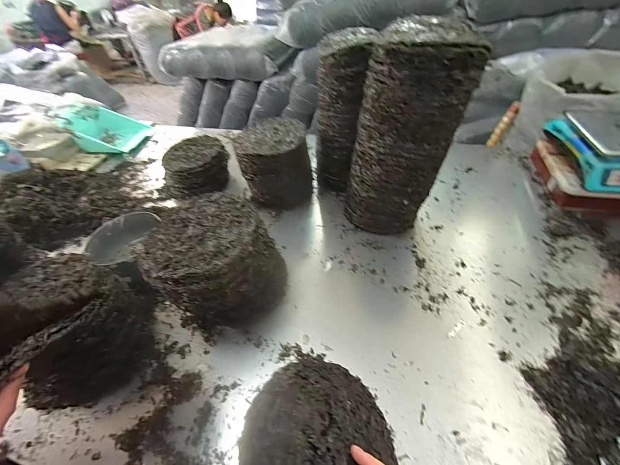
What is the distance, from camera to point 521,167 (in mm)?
878

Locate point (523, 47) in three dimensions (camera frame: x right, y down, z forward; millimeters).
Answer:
(988, -856, 1274)

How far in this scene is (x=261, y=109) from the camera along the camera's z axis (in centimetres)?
185.7

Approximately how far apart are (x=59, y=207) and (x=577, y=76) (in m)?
1.82

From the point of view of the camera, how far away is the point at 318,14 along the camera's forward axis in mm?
1374

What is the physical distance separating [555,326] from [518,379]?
14.2 cm

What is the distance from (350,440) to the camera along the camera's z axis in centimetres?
32.9

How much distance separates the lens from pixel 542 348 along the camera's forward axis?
1.643 ft

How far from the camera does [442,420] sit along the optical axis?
1.439 feet

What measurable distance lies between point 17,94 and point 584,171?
7.365 ft

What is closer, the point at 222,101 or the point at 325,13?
the point at 325,13

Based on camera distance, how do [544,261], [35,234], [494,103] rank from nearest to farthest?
[544,261] < [35,234] < [494,103]

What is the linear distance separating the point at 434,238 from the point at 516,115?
2.408 ft

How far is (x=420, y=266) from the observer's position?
65.3cm

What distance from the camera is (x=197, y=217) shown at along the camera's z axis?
1.732 feet

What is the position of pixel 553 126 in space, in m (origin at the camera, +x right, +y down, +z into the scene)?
(0.703, -0.305, 0.797)

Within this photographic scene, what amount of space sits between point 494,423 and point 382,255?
1.204ft

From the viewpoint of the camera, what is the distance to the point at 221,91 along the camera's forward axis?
1.90 metres

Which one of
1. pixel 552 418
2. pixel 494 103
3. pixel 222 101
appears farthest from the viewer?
pixel 222 101

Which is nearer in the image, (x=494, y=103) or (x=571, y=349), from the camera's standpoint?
(x=571, y=349)

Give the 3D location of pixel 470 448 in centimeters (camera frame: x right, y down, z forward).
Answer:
(24.0, 32.2, 41.1)

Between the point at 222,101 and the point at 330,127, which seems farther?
the point at 222,101

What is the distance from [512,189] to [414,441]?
75.5 cm
